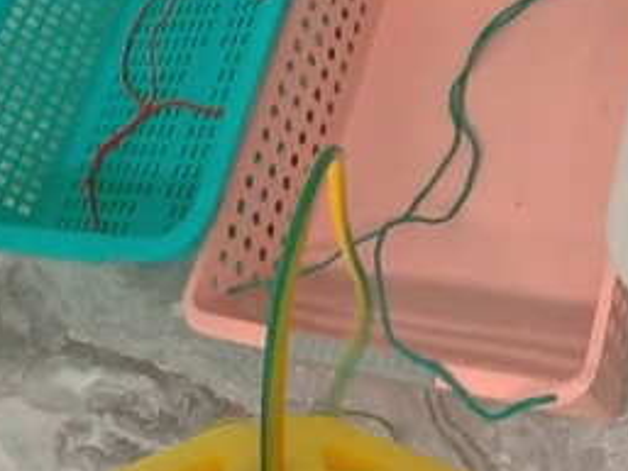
<question>Of the surface at (538, 425) and the surface at (3, 23), which is a longer way from the camera?</question>
<answer>surface at (3, 23)</answer>
<question>Which is at a greater distance from the camera, the surface at (160, 13) or the surface at (614, 469)?</question>
<answer>surface at (160, 13)</answer>
<question>For this image, determine the depth of the surface at (1, 235). (in millimeters)</question>
<answer>546</answer>
<question>Not the pixel distance, the real one: how far is the surface at (614, 469) from the surface at (160, 13), in millimeters?</question>
<answer>466</answer>
<question>I'm checking: the surface at (428, 211) further than 370 millimetres from the camera? Reply YES or NO.</question>
<answer>YES</answer>
<question>Camera-to-surface at (514, 276) range, in millimeters?</question>
<answer>507</answer>
